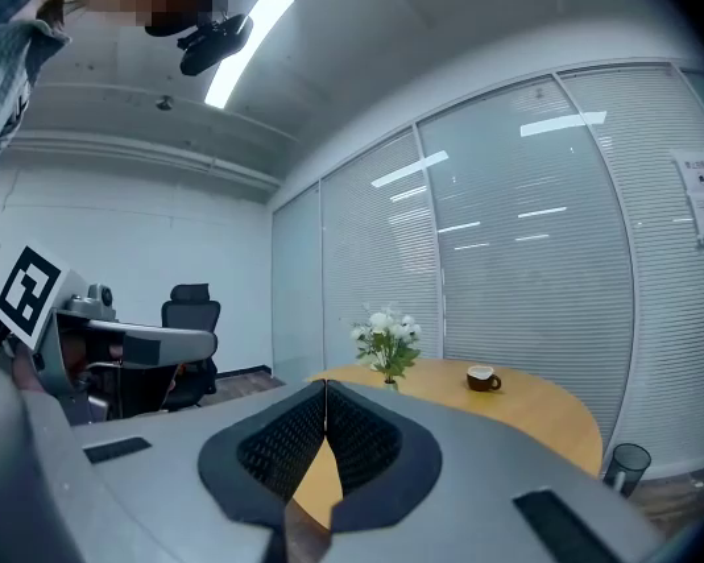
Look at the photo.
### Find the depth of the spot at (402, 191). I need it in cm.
It's 133.6 centimetres away.

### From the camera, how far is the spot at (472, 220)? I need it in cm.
Roughly 103.7 centimetres.

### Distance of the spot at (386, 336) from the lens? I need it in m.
It's 0.491 metres away.

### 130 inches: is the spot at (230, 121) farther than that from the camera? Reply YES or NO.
NO.

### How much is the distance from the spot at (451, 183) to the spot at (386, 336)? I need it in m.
About 1.101 metres.

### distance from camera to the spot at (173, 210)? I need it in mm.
Maybe 1806 millimetres.

